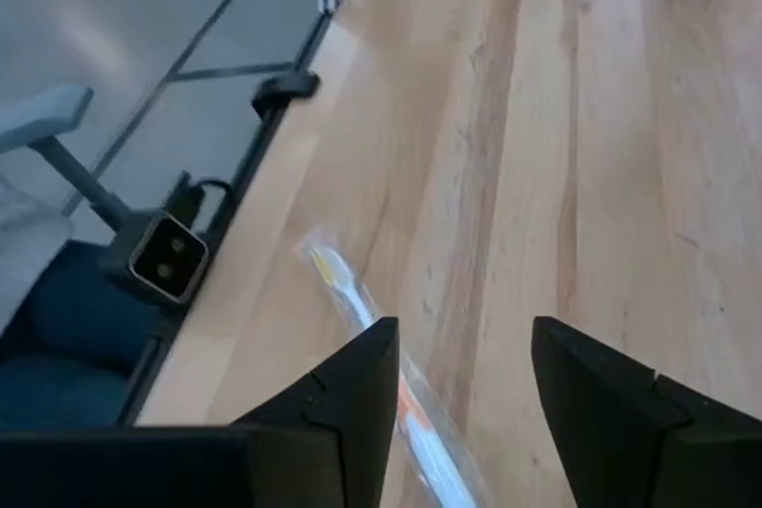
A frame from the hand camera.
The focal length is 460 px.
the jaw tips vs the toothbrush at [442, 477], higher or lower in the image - higher
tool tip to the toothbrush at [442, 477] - 12 cm
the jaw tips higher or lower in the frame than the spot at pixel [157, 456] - higher
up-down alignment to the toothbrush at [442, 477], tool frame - 10 cm down
